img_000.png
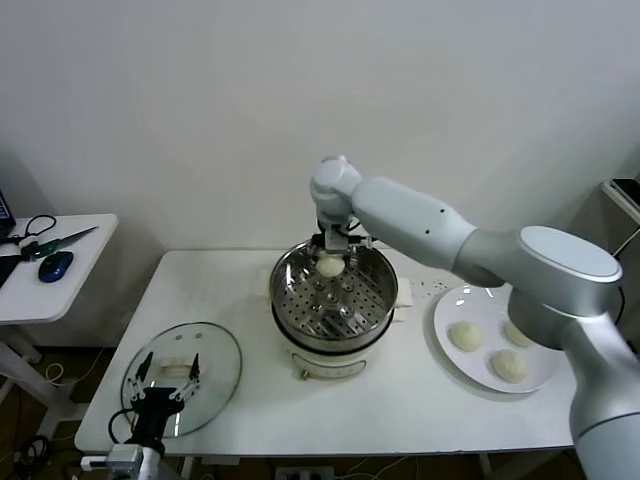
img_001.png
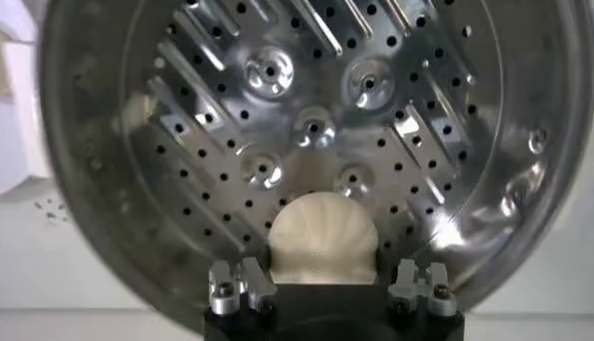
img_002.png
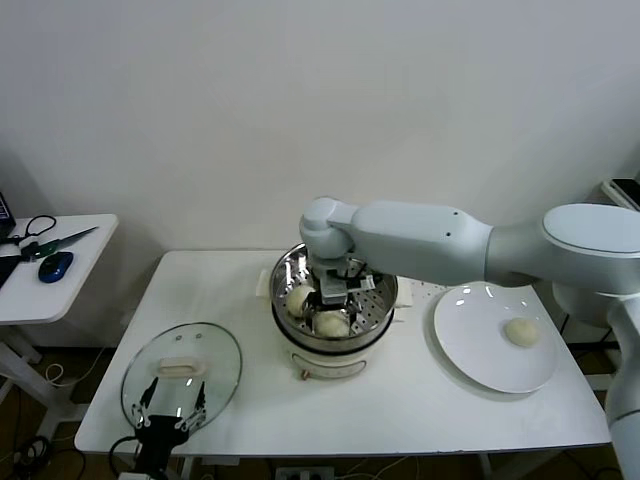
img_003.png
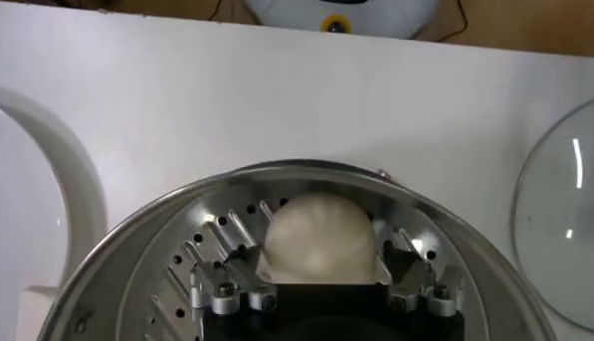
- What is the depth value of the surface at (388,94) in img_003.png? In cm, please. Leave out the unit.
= 37.5
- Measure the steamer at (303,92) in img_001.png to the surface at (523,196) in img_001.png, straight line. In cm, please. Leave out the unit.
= 16.3
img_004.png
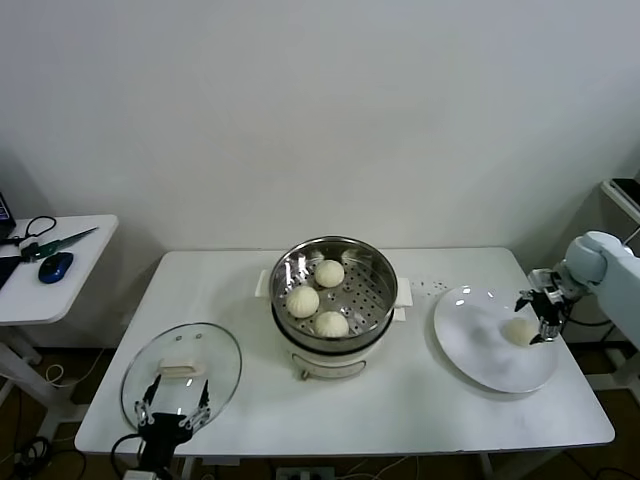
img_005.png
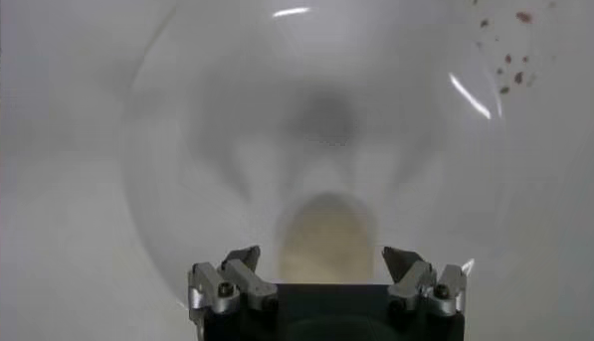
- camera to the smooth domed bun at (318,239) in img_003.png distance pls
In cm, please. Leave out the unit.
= 20.1
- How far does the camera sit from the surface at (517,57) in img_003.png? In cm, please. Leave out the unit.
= 36.6
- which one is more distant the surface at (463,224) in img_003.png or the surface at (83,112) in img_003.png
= surface at (83,112) in img_003.png
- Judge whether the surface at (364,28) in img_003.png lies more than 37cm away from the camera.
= Yep.
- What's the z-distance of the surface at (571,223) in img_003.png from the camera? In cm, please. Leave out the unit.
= 36.8
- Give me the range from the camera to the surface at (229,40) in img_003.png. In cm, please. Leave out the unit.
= 38.2
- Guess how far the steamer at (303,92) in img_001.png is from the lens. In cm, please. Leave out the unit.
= 23.1
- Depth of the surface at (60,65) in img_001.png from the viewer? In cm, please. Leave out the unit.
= 17.8
